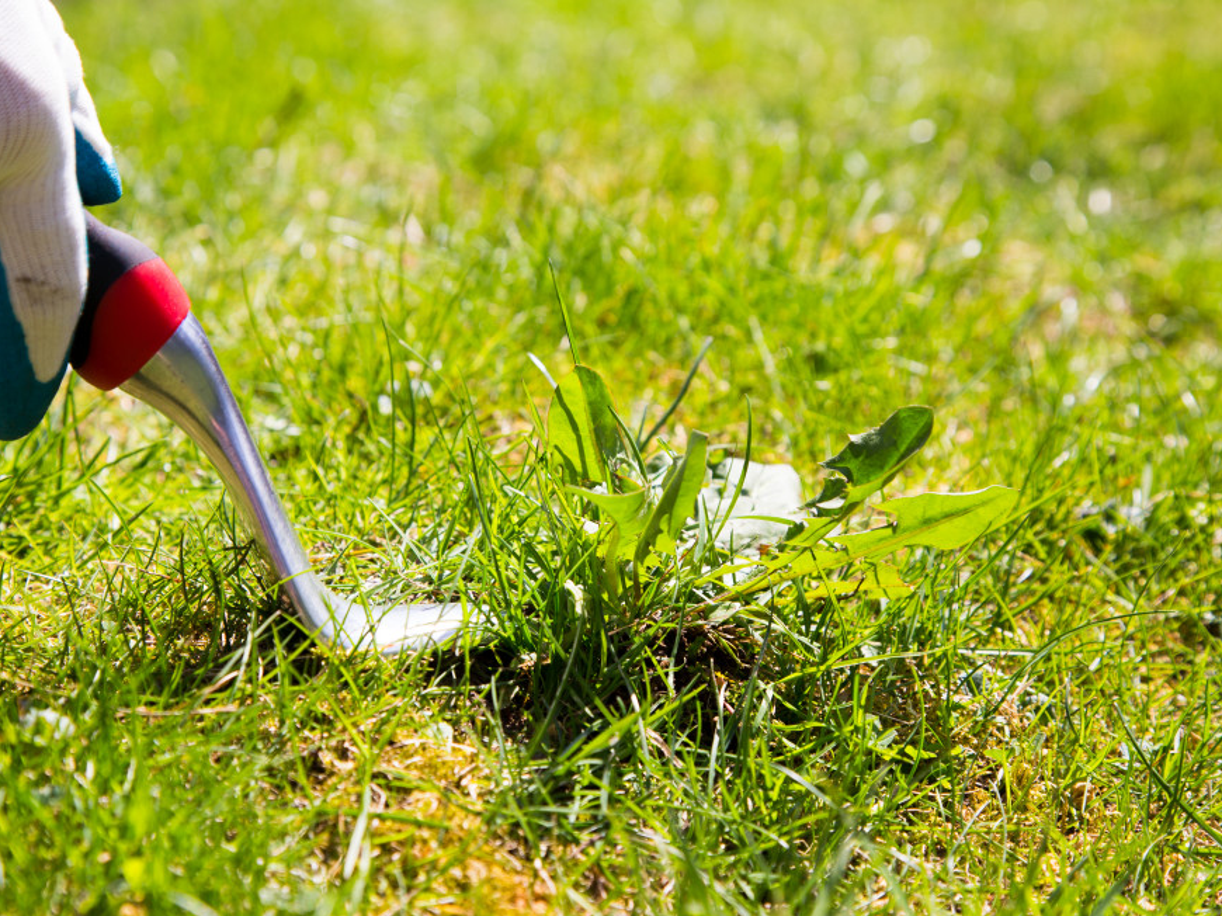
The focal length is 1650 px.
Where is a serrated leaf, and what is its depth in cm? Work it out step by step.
Pixel: (933, 521)
Opposite edges: (829, 541), (1017, 499)
Apparent span = sqrt((1017 - 829)^2 + (541 - 499)^2) = 193 px
Actual span ≈ 4.9 cm
Distance = focal length * actual span / apparent span = 1650 * 4.9 / 193 = 41.9 cm
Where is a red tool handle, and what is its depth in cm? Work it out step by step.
Pixel: (124, 308)
Opposite edges: (111, 388), (134, 239)
Apparent span = sqrt((134 - 111)^2 + (388 - 239)^2) = 151 px
Actual span ≈ 3.5 cm
Distance = focal length * actual span / apparent span = 1650 * 3.5 / 151 = 38.2 cm
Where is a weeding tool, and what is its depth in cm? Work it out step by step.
Pixel: (204, 406)
Opposite edges: (87, 221), (393, 652)
Apparent span = sqrt((393 - 87)^2 + (652 - 221)^2) = 529 px
Actual span ≈ 12.8 cm
Distance = focal length * actual span / apparent span = 1650 * 12.8 / 529 = 39.9 cm
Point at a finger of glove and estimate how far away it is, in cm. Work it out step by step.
Pixel: (18, 299)
Opposite edges: (2, 437), (56, 165)
Apparent span = sqrt((56 - 2)^2 + (437 - 165)^2) = 277 px
Actual span ≈ 6.2 cm
Distance = focal length * actual span / apparent span = 1650 * 6.2 / 277 = 36.9 cm
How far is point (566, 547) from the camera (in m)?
0.432
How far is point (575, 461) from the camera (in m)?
0.444
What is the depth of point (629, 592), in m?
0.433
